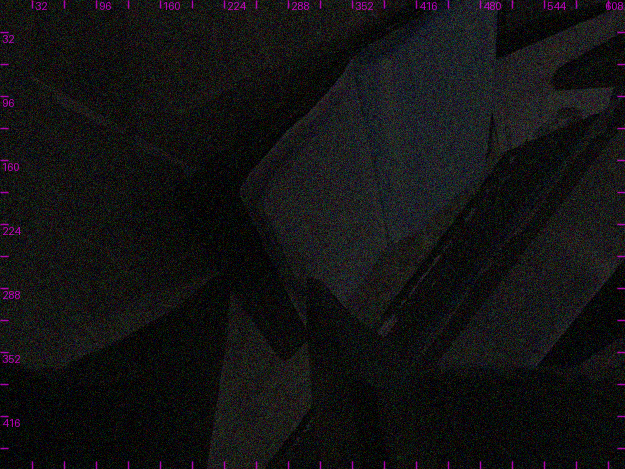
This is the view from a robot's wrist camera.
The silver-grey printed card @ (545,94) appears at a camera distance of 20.6 centimeters.
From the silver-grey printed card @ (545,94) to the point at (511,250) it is 15.3 centimeters.
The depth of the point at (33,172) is 10.1 centimeters.
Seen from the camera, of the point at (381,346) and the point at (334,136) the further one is the point at (334,136).
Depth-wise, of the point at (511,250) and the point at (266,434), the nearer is the point at (266,434).
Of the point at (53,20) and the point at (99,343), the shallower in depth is the point at (53,20).
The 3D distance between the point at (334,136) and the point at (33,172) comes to 9.0 centimeters.
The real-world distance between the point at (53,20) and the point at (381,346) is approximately 10.0 centimeters.
